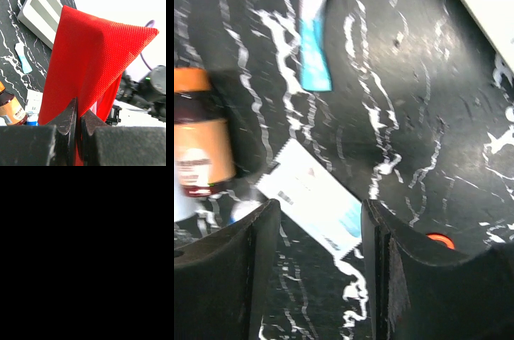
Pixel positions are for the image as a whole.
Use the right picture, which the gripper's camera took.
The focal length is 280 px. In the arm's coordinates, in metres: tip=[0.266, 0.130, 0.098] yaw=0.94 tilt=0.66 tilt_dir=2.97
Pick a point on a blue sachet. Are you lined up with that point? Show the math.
Blue sachet: pixel (314, 42)
Where the gripper would land if it went straight down: (355, 165)
Gap right in the picture ≈ -0.030 m
Gap up in the picture ≈ 0.091 m
Picture right, in the arm's axes = (cos(yaw), sin(yaw)) = (cos(0.94), sin(0.94)) = (0.590, 0.808)
Picture up, in the arm's axes = (-sin(yaw), cos(yaw)) = (-0.808, 0.590)
Move = gap right × picture right + gap up × picture up = -0.030 × (0.590, 0.808) + 0.091 × (-0.808, 0.590) = (-0.091, 0.029) m
Goal = tip + move = (0.266, 0.130) + (-0.091, 0.029) = (0.175, 0.159) m
Length of the move = √((-0.091)² + 0.029²) = 0.096 m
Lined up (within 0.02 m)? 0.096 ≥ 0.02, so no
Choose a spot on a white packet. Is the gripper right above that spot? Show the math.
White packet: pixel (314, 205)
Where the gripper would land if it went straight down: (355, 165)
Gap right in the picture ≈ -0.035 m
Gap up in the picture ≈ -0.039 m
Picture right, in the arm's axes = (cos(yaw), sin(yaw)) = (cos(0.94), sin(0.94)) = (0.590, 0.808)
Picture up, in the arm's axes = (-sin(yaw), cos(yaw)) = (-0.808, 0.590)
Move = gap right × picture right + gap up × picture up = -0.035 × (0.590, 0.808) + (-0.039) × (-0.808, 0.590) = (0.011, -0.051) m
Goal = tip + move = (0.266, 0.130) + (0.011, -0.051) = (0.277, 0.079) m
Length of the move = √(0.011² + (-0.051)²) = 0.052 m
Lined up (within 0.02 m)? 0.052 ≥ 0.02, so no
